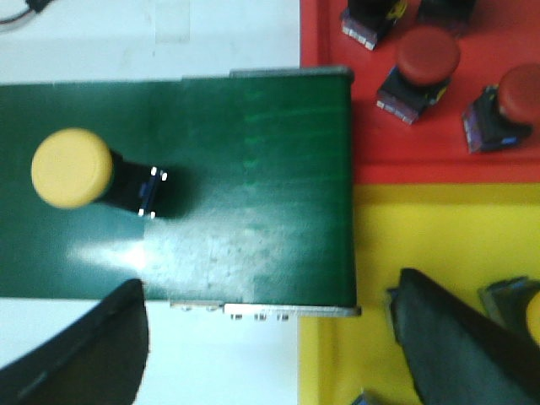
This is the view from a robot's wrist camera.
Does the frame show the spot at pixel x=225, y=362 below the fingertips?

Yes.

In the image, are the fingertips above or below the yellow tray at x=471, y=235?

Below.

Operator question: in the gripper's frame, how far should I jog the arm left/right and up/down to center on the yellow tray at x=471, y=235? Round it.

Right 0.14 metres / down 0.06 metres.

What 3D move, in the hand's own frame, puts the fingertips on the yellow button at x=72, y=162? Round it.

Left 0.10 metres / up 0.02 metres / forward 0.09 metres.

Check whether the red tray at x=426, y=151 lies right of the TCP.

Yes.

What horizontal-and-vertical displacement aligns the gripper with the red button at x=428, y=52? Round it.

Right 0.09 metres / up 0.06 metres.

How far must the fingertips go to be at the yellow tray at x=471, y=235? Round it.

About 0.24 metres.

